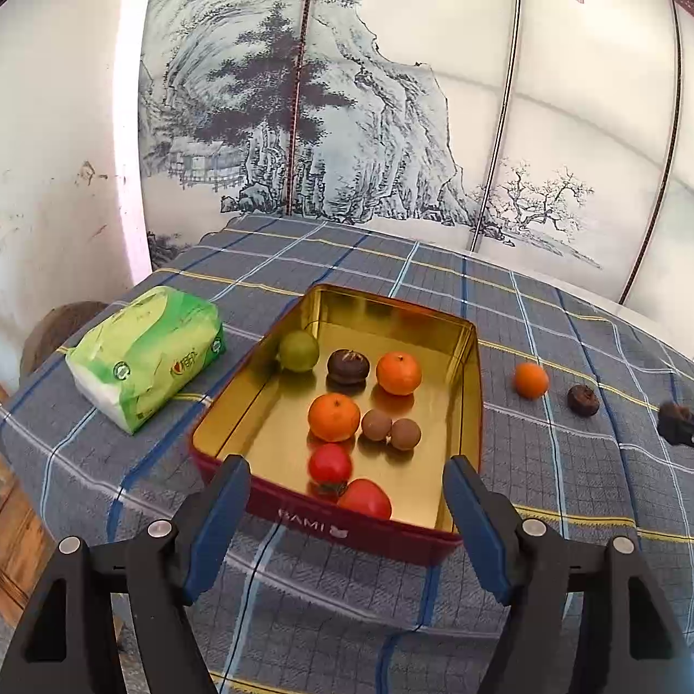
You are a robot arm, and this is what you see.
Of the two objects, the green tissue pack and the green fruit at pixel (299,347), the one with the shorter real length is the green fruit.
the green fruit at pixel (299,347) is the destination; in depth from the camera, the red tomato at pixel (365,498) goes farther
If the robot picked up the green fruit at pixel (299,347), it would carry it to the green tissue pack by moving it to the left in the frame.
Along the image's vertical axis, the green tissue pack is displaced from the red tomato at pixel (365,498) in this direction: up.
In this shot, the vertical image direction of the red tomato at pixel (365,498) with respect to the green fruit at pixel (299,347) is down.
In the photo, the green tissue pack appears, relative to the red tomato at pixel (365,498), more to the left.
